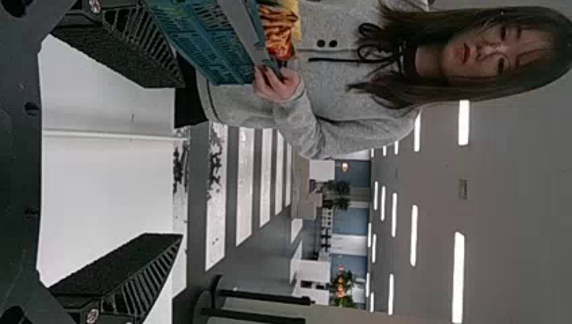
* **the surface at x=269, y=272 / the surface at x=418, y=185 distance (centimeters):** 348.6
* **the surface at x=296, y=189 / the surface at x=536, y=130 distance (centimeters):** 496.0
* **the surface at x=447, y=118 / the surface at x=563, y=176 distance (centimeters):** 257.6
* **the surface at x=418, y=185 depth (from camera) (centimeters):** 599.0
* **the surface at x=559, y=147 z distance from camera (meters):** 2.148
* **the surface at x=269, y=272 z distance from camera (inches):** 190.0
